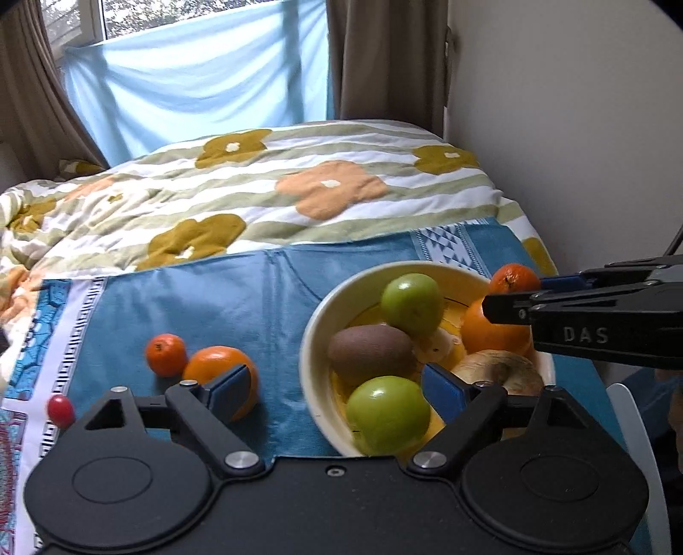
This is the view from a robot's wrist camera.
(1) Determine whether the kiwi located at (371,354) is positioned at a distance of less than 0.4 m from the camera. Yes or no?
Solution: Yes
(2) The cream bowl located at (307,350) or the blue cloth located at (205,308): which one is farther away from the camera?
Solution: The blue cloth
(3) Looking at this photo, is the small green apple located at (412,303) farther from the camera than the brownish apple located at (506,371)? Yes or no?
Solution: Yes
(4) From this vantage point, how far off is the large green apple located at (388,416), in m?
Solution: Roughly 0.176 m
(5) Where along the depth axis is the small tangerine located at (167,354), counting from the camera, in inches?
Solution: Roughly 9.3 in
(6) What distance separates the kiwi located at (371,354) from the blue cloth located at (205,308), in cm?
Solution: Roughly 17.8 cm
